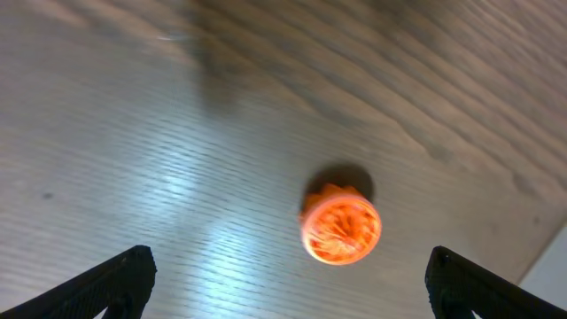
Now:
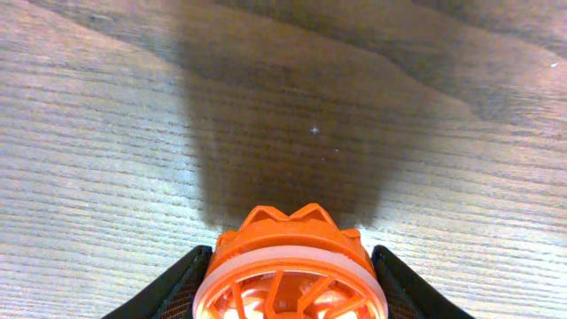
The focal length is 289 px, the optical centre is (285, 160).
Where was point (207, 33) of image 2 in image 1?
[330, 99]
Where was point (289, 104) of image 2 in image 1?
[354, 136]
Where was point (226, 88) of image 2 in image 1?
[330, 123]
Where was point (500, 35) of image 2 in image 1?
[439, 124]
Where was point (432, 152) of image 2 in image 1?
[407, 169]
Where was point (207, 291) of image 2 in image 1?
[322, 210]
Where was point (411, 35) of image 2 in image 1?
[408, 117]
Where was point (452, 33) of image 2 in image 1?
[422, 119]
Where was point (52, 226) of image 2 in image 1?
[208, 180]
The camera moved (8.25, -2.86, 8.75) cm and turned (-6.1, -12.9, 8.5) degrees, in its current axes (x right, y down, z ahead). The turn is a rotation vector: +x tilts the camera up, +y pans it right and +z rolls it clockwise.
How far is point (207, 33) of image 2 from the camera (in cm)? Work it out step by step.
Same point in image 1: (330, 99)
Lens distortion: small
Without the rotation = (330, 99) rotated by (6.1, 12.9, -8.5) degrees = (390, 49)
Shift in x = 390 - 207 = 183 px
Pixels from centre = 390 - 285 = 105 px
Depth = (focal length * move right - pixels from centre * move ahead) / shift = (289 * 8.25 - 105 * 8.75) / 183 = (2384.25 - 918.75) / 183 = 1465.5 / 183 = 8.0 cm
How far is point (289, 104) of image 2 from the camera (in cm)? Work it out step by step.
Same point in image 1: (354, 136)
Lens distortion: small
Without the rotation = (354, 136) rotated by (6.1, 12.9, -8.5) degrees = (422, 85)
Shift in x = 422 - 289 = 133 px
Pixels from centre = 422 - 285 = 137 px
Depth = (focal length * move right - pixels from centre * move ahead) / shift = (289 * 8.25 - 137 * 8.75) / 133 = (2384.25 - 1198.75) / 133 = 1185.5 / 133 = 8.9 cm
